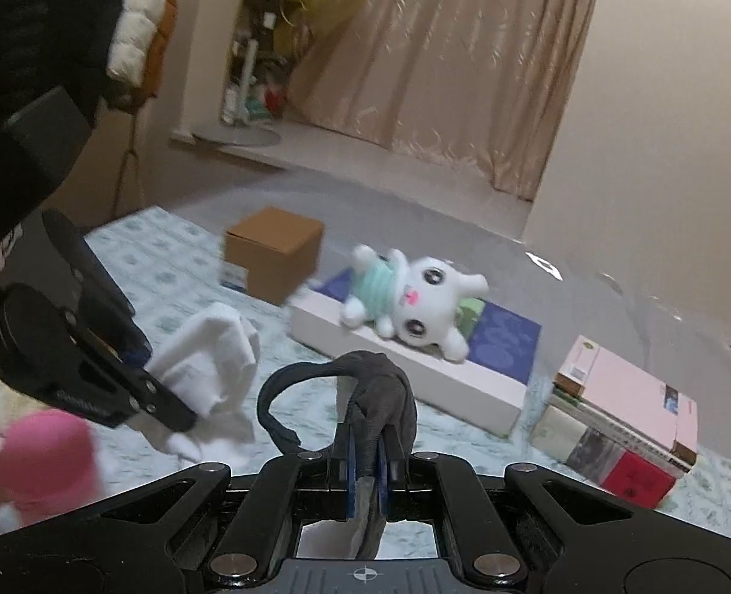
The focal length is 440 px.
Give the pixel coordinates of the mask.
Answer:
(380, 393)

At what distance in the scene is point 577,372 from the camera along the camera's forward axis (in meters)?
0.567

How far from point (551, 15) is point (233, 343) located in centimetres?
205.9

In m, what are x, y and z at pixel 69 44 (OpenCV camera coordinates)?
(-0.730, -0.645, 0.803)

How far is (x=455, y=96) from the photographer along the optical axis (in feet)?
6.411

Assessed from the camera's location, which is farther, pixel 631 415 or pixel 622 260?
pixel 622 260

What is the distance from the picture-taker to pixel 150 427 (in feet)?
0.730

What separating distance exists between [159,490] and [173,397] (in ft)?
0.550

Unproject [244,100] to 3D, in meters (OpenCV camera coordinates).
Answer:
(-0.507, -0.838, 1.724)

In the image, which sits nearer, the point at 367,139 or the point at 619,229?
the point at 619,229

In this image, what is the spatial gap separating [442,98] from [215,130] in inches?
41.48

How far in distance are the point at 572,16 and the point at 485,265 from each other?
1390 millimetres

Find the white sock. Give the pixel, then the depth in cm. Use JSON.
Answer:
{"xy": [212, 360], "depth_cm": 23.2}

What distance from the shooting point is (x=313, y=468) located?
92 millimetres

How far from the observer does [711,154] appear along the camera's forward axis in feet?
3.262

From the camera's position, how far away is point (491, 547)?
5.8 cm

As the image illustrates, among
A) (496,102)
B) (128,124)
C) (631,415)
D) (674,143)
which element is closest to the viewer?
(631,415)

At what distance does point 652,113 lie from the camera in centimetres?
103.7

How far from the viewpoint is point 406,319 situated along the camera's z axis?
0.596m
